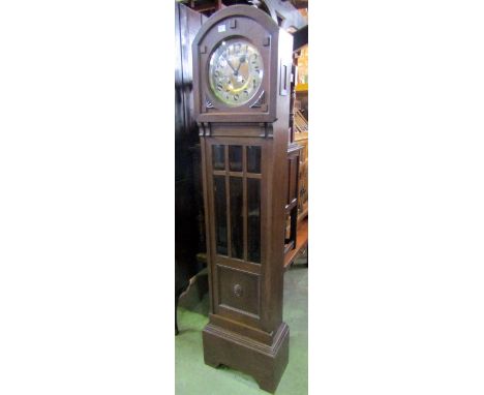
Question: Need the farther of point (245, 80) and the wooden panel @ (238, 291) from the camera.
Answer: The wooden panel @ (238, 291) is further away.

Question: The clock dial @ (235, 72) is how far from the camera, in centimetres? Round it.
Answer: Maybe 180 centimetres.

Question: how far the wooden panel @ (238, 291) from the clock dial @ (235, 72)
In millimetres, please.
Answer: I'd say 1063 millimetres.

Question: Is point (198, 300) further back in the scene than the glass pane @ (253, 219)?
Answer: yes

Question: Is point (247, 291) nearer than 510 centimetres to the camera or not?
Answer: yes

